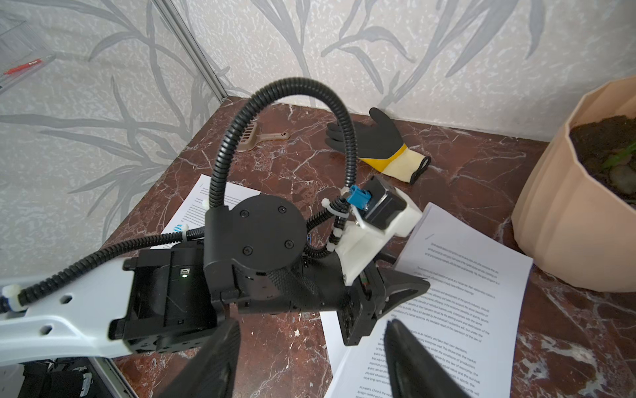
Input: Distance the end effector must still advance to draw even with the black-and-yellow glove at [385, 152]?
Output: In the gripper's forward direction, the gap from the tips to the black-and-yellow glove at [385, 152] measures 40 cm.
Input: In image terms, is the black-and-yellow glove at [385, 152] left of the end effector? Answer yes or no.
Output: No
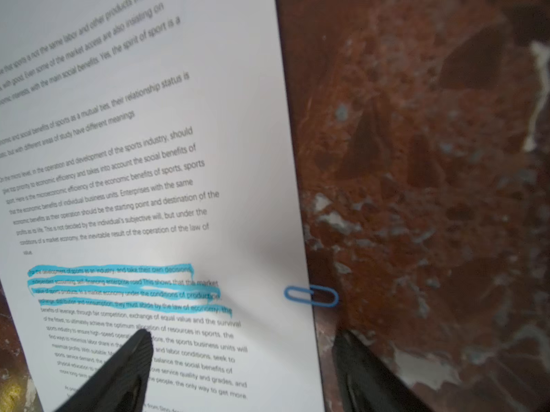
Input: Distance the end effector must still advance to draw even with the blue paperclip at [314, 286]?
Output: In the gripper's forward direction, the gap from the tips to the blue paperclip at [314, 286] measures 1 cm.
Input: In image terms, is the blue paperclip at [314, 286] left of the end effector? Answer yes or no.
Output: No
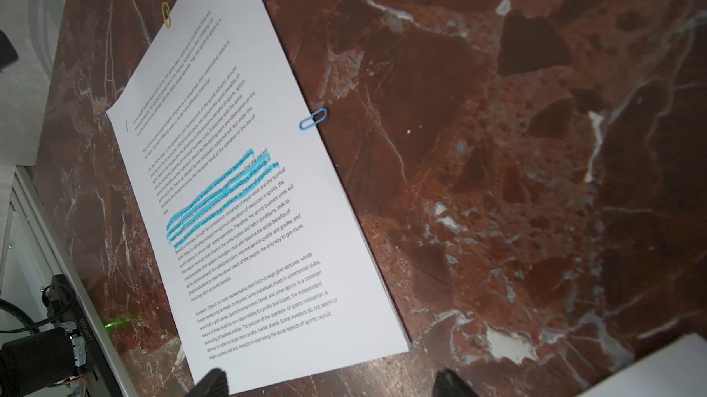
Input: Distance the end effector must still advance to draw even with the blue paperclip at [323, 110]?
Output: In the gripper's forward direction, the gap from the tips to the blue paperclip at [323, 110] measures 12 cm.
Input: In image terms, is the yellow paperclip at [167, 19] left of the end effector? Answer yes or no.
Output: Yes
